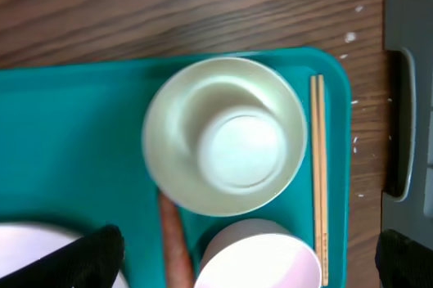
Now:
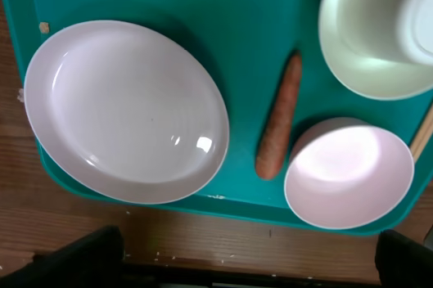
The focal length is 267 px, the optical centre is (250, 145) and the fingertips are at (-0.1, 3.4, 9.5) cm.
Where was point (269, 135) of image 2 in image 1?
[169, 269]
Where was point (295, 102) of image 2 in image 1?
[180, 230]
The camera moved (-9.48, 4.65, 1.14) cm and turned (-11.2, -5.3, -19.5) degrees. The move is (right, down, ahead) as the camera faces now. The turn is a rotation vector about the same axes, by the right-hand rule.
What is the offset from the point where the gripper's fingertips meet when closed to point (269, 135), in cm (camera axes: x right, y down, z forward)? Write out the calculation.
In image 1: (169, 269)
Lens distortion: small
Without the rotation = (169, 269) rotated by (11.2, 5.3, 19.5) degrees = (174, 182)
Disparity in x = 174 - 269 = -95 px
Pixels from centre = 174 - 250 = -76 px
Depth = (focal length · move right - pixels from centre · move ahead) / disparity = (267 · (-9.48) - (-76) · 1.14) / (-95) = (-2531.16 - (-86.64)) / (-95) = -2444.52 / (-95) = 25.7 cm
Right of the camera = (x - centre x) · depth / focal length = (269 - 250) · 25.7 / 267 = 1.8 cm
Down from the camera = (y - centre y) · depth / focal length = (135 - 145) · 25.7 / 267 = -1.0 cm
From the fingertips = (right, down, depth) - fingertips = (1.8, -1.0, 25.7) - (-0.1, 3.4, 9.5) = (1.9, -4.4, 16.2) cm
Between the fingers? no
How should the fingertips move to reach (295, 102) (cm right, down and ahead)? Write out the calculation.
In image 1: (180, 230)
Lens distortion: small
Without the rotation = (180, 230) rotated by (11.2, 5.3, 19.5) degrees = (193, 153)
Disparity in x = 193 - 295 = -102 px
Pixels from centre = 193 - 250 = -57 px
Depth = (focal length · move right - pixels from centre · move ahead) / disparity = (267 · (-9.48) - (-57) · 1.14) / (-102) = (-2531.16 - (-64.98)) / (-102) = -2466.18 / (-102) = 24.2 cm
Right of the camera = (x - centre x) · depth / focal length = (295 - 250) · 24.2 / 267 = 4.1 cm
Down from the camera = (y - centre y) · depth / focal length = (102 - 145) · 24.2 / 267 = -3.9 cm
From the fingertips = (right, down, depth) - fingertips = (4.1, -3.9, 24.2) - (-0.1, 3.4, 9.5) = (4.2, -7.3, 14.7) cm
Between the fingers? no
